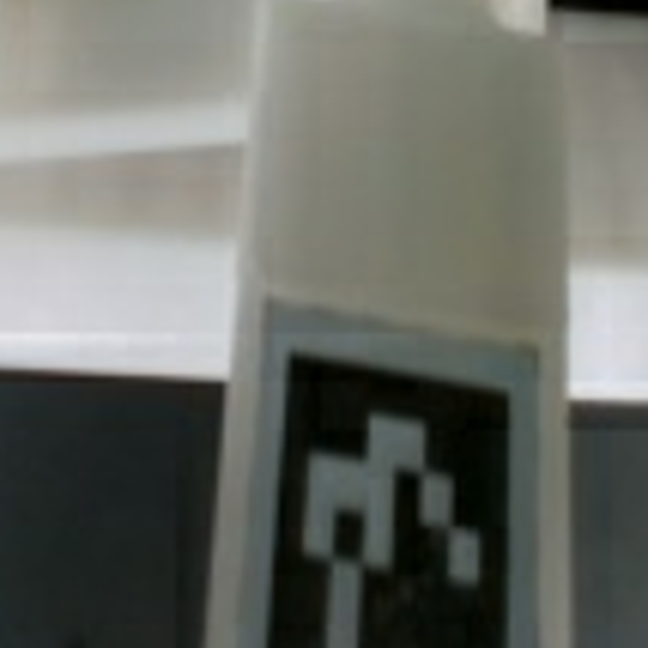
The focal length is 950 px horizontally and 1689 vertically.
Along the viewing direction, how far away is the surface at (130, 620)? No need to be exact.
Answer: 10 in
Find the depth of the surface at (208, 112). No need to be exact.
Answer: 5 in
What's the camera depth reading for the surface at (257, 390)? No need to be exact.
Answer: 3 in
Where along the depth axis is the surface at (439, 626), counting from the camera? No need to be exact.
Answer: 3 in
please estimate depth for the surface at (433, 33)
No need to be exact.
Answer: 4 in
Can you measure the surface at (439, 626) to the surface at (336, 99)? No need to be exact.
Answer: 1 in
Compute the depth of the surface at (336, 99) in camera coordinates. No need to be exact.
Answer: 4 in
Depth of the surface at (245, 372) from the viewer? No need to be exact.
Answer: 3 in
